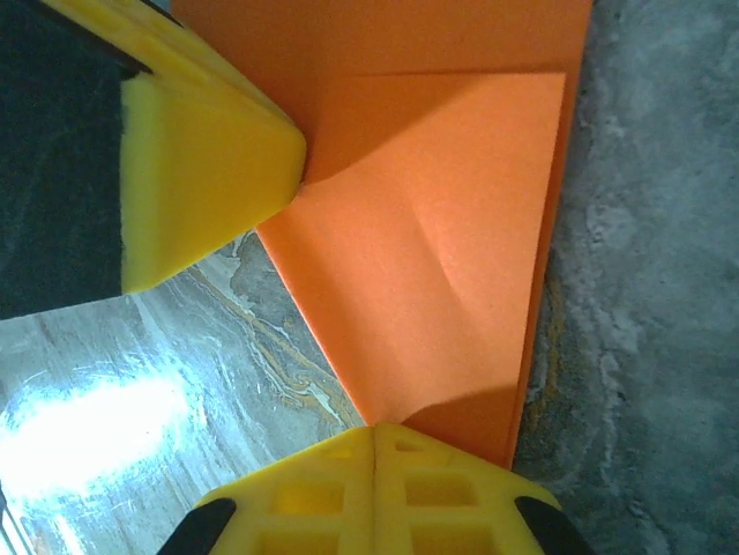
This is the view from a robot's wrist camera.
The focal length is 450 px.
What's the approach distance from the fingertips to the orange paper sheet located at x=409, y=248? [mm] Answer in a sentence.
The forward offset of the orange paper sheet located at x=409, y=248 from the gripper's fingertips along the gripper's axis is 6 mm.
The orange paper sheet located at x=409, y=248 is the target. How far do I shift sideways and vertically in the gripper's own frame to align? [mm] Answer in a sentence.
In gripper coordinates, pointing the fingers straight at the orange paper sheet located at x=409, y=248 calls for a shift of 6 mm right and 42 mm up.
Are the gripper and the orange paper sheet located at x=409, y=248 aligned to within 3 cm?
nope
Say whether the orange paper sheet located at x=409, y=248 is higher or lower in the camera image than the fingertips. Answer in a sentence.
The orange paper sheet located at x=409, y=248 is higher in the camera image.
